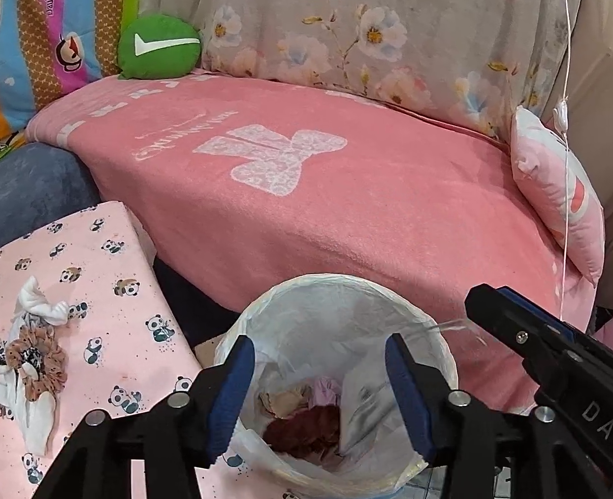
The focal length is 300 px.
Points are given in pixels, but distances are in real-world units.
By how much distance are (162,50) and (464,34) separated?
1.03 meters

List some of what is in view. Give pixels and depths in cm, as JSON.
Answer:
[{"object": "round white-lined bin", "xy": [432, 339], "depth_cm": 31.1}]

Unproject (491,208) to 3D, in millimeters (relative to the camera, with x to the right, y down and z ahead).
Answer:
(341, -79, 485)

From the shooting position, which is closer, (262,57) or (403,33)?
(403,33)

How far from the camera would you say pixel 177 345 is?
279 mm

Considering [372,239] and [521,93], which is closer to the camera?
[372,239]

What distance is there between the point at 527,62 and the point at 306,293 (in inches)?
33.11

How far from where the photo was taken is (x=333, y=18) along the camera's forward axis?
724mm

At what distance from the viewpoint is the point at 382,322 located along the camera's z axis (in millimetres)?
369

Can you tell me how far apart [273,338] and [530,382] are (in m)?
0.38

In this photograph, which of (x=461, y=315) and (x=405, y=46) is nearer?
(x=461, y=315)

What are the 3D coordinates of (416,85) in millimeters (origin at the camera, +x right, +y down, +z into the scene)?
(320, -495, 768)

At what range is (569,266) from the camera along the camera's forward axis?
0.53m

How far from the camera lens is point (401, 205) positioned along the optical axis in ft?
1.48

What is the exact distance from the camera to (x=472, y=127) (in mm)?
766

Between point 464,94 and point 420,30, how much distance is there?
22.5 centimetres

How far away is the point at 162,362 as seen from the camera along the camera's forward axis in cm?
26.2

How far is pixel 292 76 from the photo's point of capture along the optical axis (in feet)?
3.05
